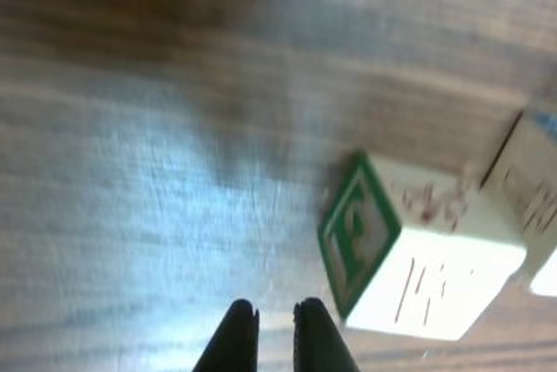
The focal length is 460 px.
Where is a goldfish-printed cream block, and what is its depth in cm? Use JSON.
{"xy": [422, 246], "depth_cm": 9.3}
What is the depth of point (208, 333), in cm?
14.2
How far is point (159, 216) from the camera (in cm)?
11.4
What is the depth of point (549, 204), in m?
0.097
